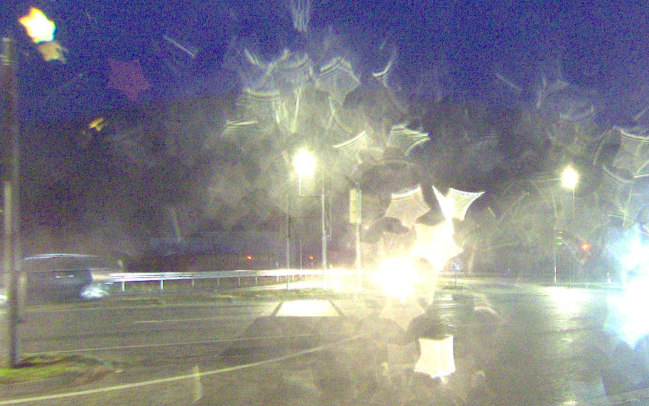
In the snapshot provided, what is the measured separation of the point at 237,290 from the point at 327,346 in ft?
30.4

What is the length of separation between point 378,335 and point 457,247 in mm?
16966

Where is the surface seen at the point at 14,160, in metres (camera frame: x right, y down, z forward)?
(-3.54, -0.45, 6.83)

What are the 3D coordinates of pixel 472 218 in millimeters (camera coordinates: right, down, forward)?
(6693, 669, 25096)

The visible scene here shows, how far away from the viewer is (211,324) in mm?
10587

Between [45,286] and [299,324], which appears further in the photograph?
[45,286]

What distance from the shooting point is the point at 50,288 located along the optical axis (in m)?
16.1

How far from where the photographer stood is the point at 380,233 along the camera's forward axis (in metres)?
63.3

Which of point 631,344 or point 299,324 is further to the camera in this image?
point 299,324

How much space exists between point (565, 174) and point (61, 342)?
105 ft

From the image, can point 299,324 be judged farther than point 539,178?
No

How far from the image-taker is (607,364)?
7118mm

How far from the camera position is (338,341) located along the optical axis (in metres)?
8.67

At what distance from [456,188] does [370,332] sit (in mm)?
16831

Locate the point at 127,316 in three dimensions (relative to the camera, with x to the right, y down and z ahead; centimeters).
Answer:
(-391, 220, 1150)

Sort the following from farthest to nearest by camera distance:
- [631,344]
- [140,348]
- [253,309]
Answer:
[253,309] > [631,344] > [140,348]

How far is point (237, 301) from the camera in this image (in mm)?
14673

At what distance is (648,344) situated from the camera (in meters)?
8.61

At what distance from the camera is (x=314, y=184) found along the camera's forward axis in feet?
66.4

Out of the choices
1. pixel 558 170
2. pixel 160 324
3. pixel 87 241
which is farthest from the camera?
pixel 558 170

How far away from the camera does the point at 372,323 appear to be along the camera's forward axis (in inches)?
431

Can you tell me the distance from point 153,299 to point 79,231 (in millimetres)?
12979

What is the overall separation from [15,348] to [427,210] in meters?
19.8
